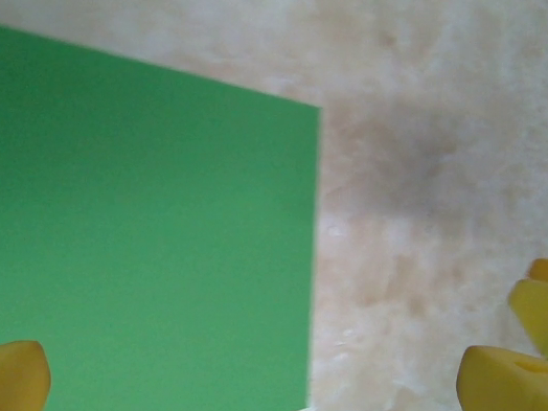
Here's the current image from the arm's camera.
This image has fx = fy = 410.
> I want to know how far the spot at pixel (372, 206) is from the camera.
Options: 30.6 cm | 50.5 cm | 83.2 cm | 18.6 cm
30.6 cm
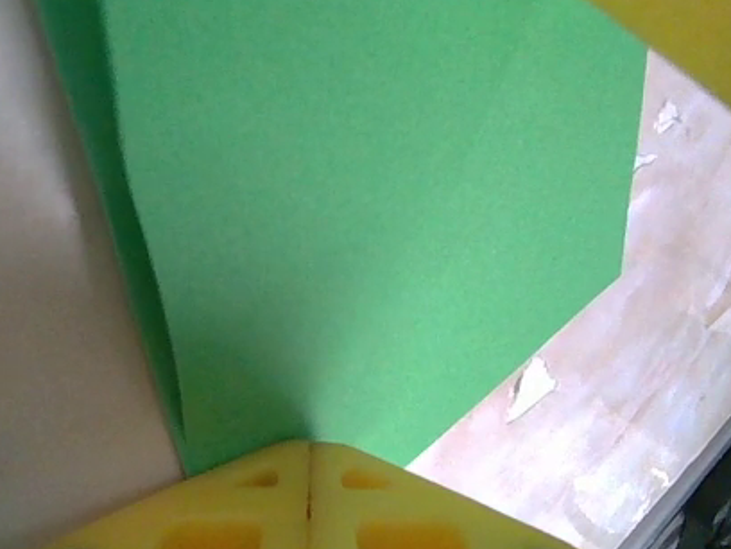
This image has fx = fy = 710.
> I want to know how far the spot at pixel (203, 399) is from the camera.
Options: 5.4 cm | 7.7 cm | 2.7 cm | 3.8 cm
7.7 cm
